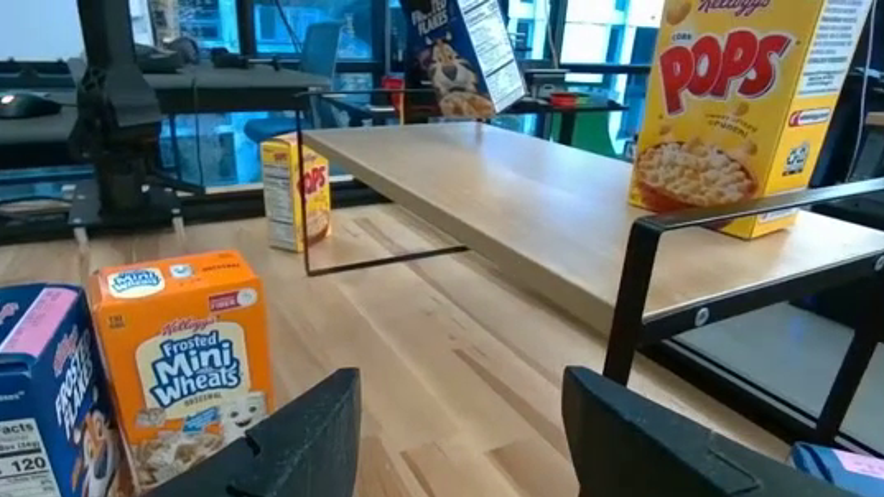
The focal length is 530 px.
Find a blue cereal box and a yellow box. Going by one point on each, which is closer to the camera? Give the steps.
Blue cereal box: at (461, 50), depth ≈ 43.4 cm
Yellow box: at (749, 55), depth ≈ 23.3 cm
Comparison: 23.3 < 43.4
Closer: yellow box
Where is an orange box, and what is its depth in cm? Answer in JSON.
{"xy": [180, 305], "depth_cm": 24.5}
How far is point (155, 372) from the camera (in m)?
0.252
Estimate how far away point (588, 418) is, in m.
0.092
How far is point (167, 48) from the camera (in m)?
1.306
